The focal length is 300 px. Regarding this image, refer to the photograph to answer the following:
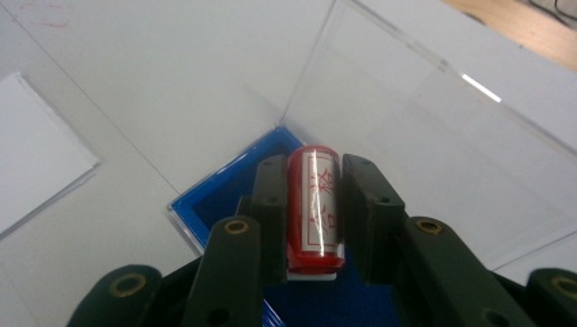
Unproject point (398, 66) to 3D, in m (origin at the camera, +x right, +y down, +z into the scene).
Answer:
(0.091, -0.080, 0.244)

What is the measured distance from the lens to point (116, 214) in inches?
6.86

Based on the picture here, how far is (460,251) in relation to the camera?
6.2 centimetres

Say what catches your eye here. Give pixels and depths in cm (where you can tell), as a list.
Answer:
- small red cylinder [313,207]: 8.7 cm
- clear plastic box [436,116]

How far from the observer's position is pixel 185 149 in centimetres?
19.7

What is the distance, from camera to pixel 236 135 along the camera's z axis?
0.204 meters

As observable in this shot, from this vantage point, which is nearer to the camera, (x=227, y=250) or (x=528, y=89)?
(x=227, y=250)

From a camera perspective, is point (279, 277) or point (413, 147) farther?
point (413, 147)

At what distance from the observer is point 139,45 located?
237mm

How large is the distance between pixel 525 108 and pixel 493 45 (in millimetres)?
70

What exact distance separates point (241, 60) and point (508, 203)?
0.217m

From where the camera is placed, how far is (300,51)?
245mm

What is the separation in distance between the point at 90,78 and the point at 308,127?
16.6cm

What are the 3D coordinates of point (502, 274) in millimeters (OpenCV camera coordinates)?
(128, 66, 174)

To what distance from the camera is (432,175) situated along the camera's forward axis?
200mm

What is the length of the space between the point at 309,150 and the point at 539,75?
0.887ft

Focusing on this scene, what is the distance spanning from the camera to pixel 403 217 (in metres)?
0.074

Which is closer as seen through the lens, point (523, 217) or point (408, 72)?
point (523, 217)
